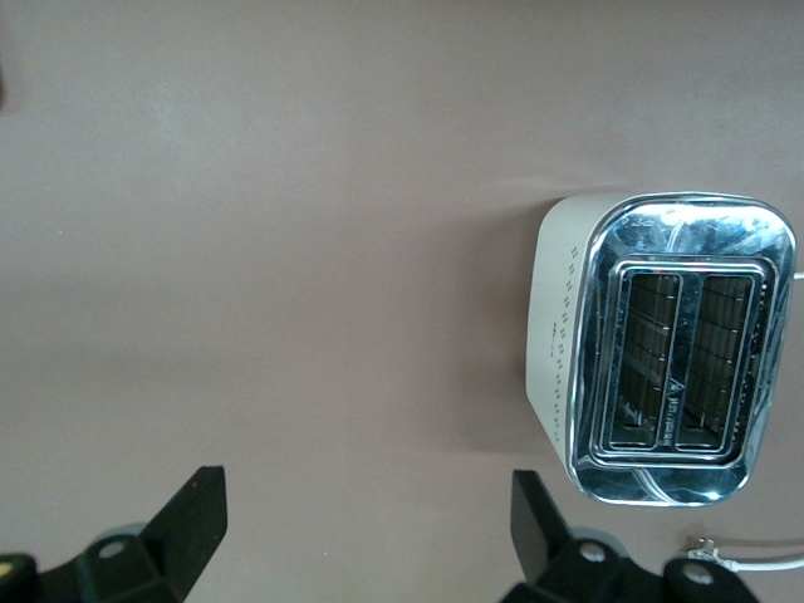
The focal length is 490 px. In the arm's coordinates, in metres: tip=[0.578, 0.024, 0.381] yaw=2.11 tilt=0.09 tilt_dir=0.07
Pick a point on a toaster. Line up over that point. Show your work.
Toaster: at (660, 292)
Spot straight below the gripper: (405, 291)
Error right in the picture ≈ 0.196 m
Error up in the picture ≈ 0.026 m
Picture right, in the arm's axes = (cos(yaw), sin(yaw)) = (cos(2.11), sin(2.11)) = (-0.513, 0.858)
Picture up, in the arm's axes = (-sin(yaw), cos(yaw)) = (-0.858, -0.513)
Move = error right * picture right + error up * picture up = 0.196 * (-0.513, 0.858) + 0.026 * (-0.858, -0.513) = (-0.123, 0.155) m
Target = tip + move = (0.578, 0.024) + (-0.123, 0.155) = (0.455, 0.179) m
Length of the move = sqrt((-0.123)^2 + 0.155^2) = 0.198 m
Already lined up (within 0.02 m)? 0.198 >= 0.02, so no
